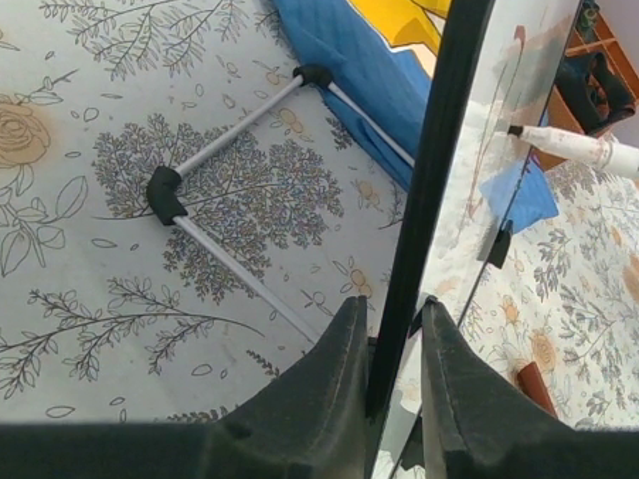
<question>Please tell me the depth of point [505, 85] as seen from the camera.
[A] 0.132 m
[B] 0.188 m
[C] 0.092 m</question>
<answer>A</answer>
<question>Distance of point [556, 217] from the lens?
[A] 0.509 m
[B] 0.275 m</question>
<answer>A</answer>
<question>Looking at this photo, what's the depth of point [340, 135]?
[A] 0.360 m
[B] 0.198 m</question>
<answer>A</answer>
<question>Distance from point [516, 248] to point [293, 214]?
[A] 0.136 m
[B] 0.206 m</question>
<answer>B</answer>
